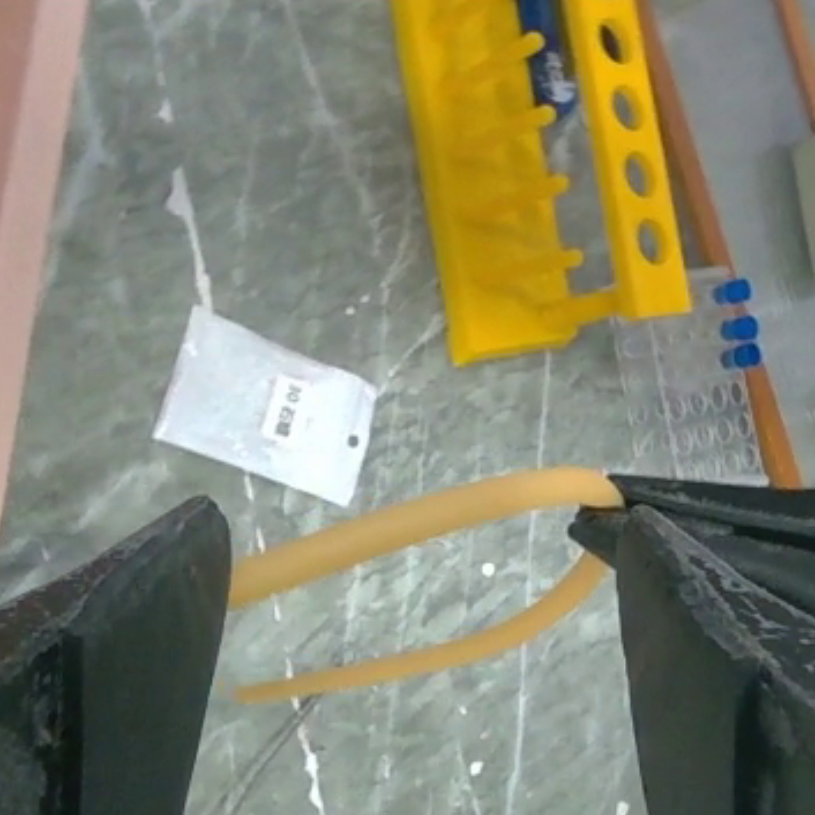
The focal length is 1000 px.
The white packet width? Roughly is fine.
6 centimetres
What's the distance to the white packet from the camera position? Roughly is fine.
43 centimetres
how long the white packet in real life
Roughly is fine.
9 centimetres
